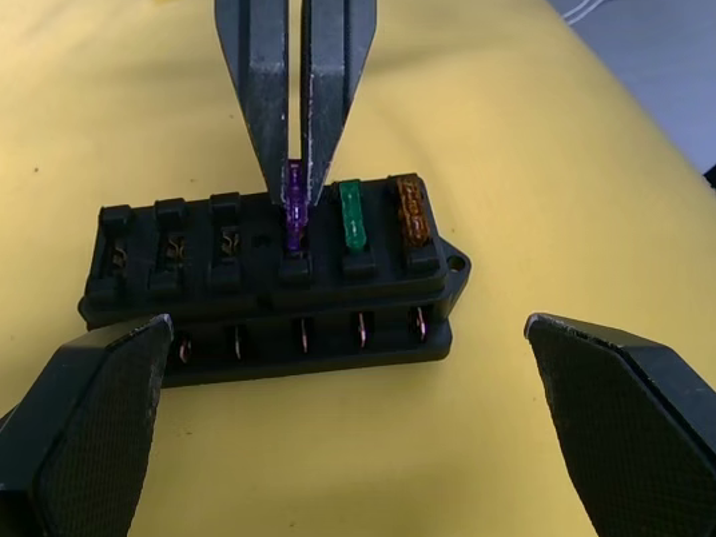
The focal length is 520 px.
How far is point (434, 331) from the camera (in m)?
0.14
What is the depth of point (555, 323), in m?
0.09
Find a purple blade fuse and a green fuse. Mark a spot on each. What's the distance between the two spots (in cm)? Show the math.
Purple blade fuse: pixel (297, 190), depth ≈ 13.3 cm
Green fuse: pixel (350, 189), depth ≈ 14.2 cm
Gap across the image ≈ 1.5 cm
Depth gap = 14.2 - 13.3 = 0.9 cm
Total distance = sqrt(gap across the image^2 + depth gap^2) = sqrt(1.5^2 + 0.9^2) = 1.7 cm
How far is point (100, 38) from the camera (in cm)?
24.3
